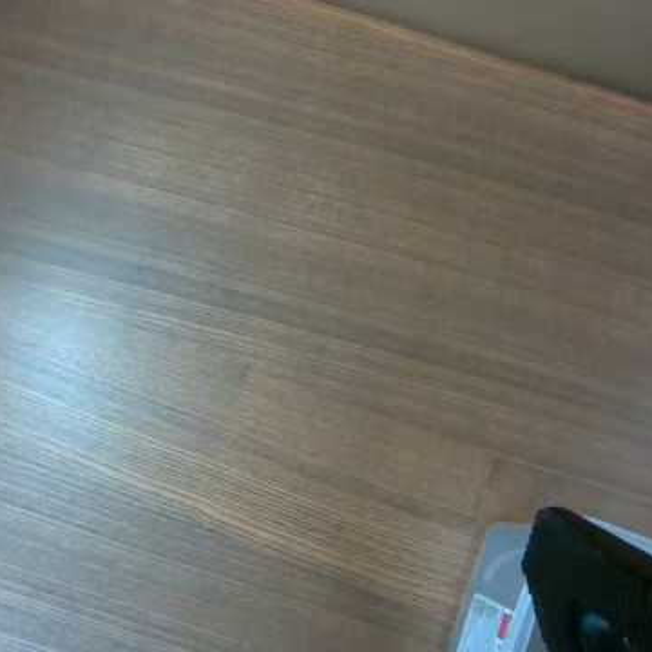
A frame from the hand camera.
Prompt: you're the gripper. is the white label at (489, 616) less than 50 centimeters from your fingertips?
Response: yes

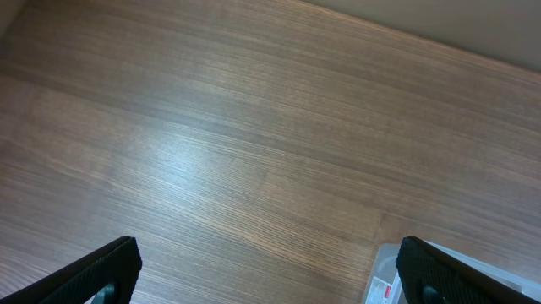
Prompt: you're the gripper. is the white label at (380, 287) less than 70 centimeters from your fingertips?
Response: yes

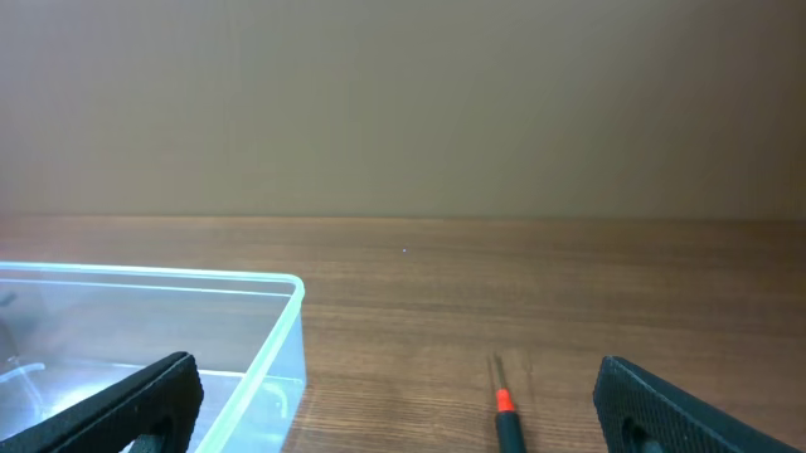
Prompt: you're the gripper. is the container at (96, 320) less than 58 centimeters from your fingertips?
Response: yes

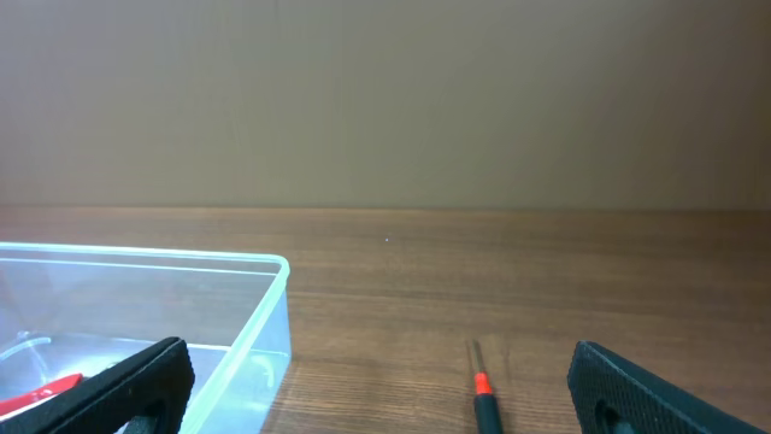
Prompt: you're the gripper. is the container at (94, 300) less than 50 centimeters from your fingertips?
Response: yes

